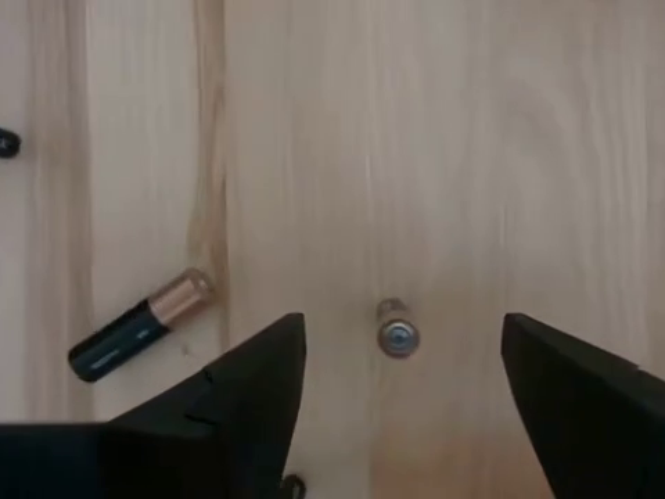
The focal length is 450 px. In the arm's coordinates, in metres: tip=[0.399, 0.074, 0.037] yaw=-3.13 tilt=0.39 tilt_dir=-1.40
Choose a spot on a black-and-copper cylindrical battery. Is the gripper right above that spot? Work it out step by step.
Black-and-copper cylindrical battery: pixel (183, 298)
Spot straight below the gripper: (410, 327)
Gap right in the picture ≈ -0.071 m
Gap up in the picture ≈ 0.005 m
Picture right, in the arm's axes = (cos(yaw), sin(yaw)) = (cos(-3.13), sin(-3.13)) = (-1.000, -0.012)
Picture up, in the arm's axes = (-sin(yaw), cos(yaw)) = (0.012, -1.000)
Move = gap right · picture right + gap up · picture up = -0.071 · (-1.000, -0.012) + 0.005 · (0.012, -1.000) = (0.071, -0.004) m
Goal = tip + move = (0.399, 0.074) + (0.071, -0.004) = (0.470, 0.070) m
Length of the move = √(0.071² + (-0.004)²) = 0.071 m
Lined up (within 0.02 m)? 0.071 ≥ 0.02, so no
